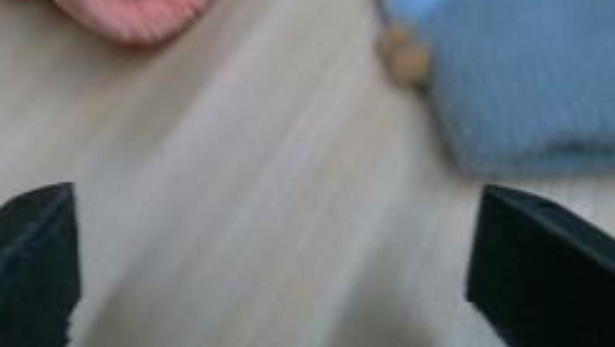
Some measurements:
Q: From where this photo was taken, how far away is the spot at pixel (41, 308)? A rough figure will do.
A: 7 centimetres
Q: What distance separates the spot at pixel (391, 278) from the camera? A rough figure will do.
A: 12 centimetres
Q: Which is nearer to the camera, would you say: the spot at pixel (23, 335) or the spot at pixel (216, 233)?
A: the spot at pixel (23, 335)
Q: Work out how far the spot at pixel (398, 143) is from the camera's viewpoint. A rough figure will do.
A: 14 centimetres
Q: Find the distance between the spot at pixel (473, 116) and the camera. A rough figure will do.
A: 13 centimetres
